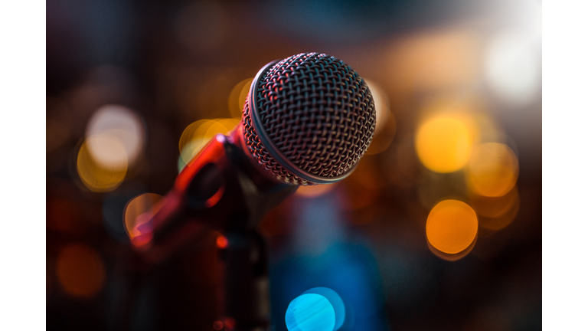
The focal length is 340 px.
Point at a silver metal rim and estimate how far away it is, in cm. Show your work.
Pixel: (270, 144)
Edge pixels: (249, 89), (316, 182)
Span in the image = √((316 − 249)² + (182 − 89)²) = 115 px
True span ≈ 4.2 cm
Depth = focal length × true span ÷ span in the image = 340 × 4.2 ÷ 115 = 12.4 cm
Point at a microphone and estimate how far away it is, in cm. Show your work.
Pixel: (269, 149)
Edge pixels: (143, 246), (361, 78)
Span in the image = √((361 − 143)² + (246 − 78)²) = 275 px
True span ≈ 10.5 cm
Depth = focal length × true span ÷ span in the image = 340 × 10.5 ÷ 275 = 13.0 cm
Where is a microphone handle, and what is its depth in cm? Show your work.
Pixel: (214, 196)
Edge pixels: (142, 250), (259, 165)
Span in the image = √((259 − 142)² + (250 − 165)²) = 145 px
True span ≈ 6.3 cm
Depth = focal length × true span ÷ span in the image = 340 × 6.3 ÷ 145 = 14.8 cm
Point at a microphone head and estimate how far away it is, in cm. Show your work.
Pixel: (308, 119)
Edge pixels: (250, 152), (367, 85)
Span in the image = √((367 − 250)² + (152 − 85)²) = 135 px
True span ≈ 4.9 cm
Depth = focal length × true span ÷ span in the image = 340 × 4.9 ÷ 135 = 12.3 cm
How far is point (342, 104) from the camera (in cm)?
12.1
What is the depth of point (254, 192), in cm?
14.3
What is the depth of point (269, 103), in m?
0.13
